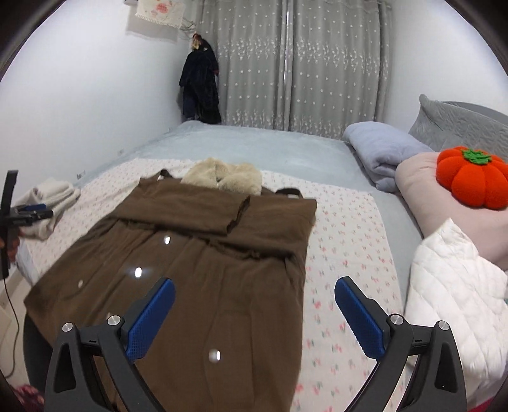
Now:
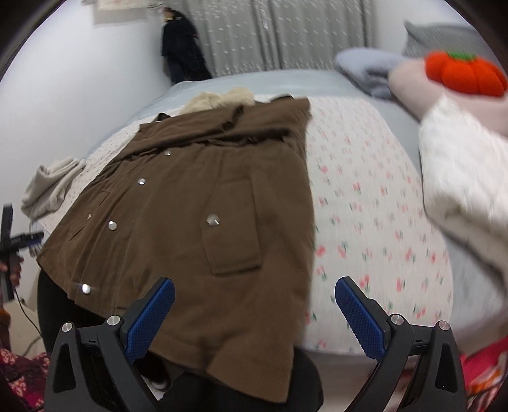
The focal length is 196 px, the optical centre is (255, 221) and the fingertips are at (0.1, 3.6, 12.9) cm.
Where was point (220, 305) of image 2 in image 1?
out of view
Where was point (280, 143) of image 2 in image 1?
[282, 266]
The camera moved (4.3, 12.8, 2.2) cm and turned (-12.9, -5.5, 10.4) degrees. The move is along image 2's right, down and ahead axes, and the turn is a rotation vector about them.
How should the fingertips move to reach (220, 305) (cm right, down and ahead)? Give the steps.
Match in image 1: out of view, so can't triangulate
Depth by eye ≈ 15.6 cm
Right of the camera ≈ -3.0 cm
Down from the camera ≈ 7.3 cm
From the fingertips = (right, down, depth) - fingertips = (-3.0, 7.3, 15.6) - (0.1, 3.6, 12.9) = (-3.1, 3.7, 2.7) cm
Is that point where the fingertips would close? no
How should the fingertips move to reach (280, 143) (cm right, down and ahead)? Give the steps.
Match in image 1: (282, 266)
Lens distortion: too large to triangulate
Depth by eye ≈ 30.7 cm
Right of the camera ≈ 4.2 cm
Down from the camera ≈ -13.1 cm
From the fingertips = (right, down, depth) - fingertips = (4.2, -13.1, 30.7) - (0.1, 3.6, 12.9) = (4.1, -16.7, 17.8) cm
Is that point where the fingertips would close? no
